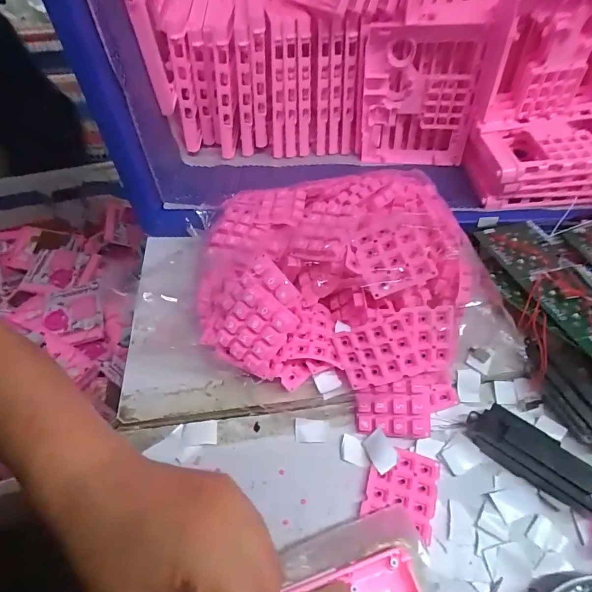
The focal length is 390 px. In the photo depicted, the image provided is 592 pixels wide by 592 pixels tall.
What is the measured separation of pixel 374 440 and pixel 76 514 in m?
0.211

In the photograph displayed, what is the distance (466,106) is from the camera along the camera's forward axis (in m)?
0.475

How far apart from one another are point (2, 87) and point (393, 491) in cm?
161.6

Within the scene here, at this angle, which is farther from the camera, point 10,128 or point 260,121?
point 10,128

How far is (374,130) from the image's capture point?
1.688 feet

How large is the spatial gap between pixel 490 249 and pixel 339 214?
0.174 metres

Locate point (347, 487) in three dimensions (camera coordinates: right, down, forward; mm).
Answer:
(40, 149, 304)

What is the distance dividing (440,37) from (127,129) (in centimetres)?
35.9

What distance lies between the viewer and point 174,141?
50.4 cm

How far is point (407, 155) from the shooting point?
53.2 cm

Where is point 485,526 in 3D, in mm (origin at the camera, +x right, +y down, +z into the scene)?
(138, 168, 283)

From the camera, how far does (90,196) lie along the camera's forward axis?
3.553 ft

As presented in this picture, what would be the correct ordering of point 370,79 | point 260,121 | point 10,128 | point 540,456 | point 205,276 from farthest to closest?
point 10,128 → point 260,121 → point 370,79 → point 205,276 → point 540,456

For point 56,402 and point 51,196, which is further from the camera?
point 51,196

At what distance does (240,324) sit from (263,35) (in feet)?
1.111

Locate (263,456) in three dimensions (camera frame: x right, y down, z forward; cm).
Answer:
(-2.6, 13.1, 31.8)

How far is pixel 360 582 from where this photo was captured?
23.8cm

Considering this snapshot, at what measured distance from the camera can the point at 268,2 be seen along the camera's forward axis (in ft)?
1.675

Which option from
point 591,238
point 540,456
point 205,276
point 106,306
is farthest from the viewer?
point 106,306

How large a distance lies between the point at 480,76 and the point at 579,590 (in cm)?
48.4

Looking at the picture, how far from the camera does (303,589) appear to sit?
0.233 meters

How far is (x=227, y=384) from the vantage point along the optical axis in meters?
0.344

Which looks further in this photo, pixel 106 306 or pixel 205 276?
pixel 106 306
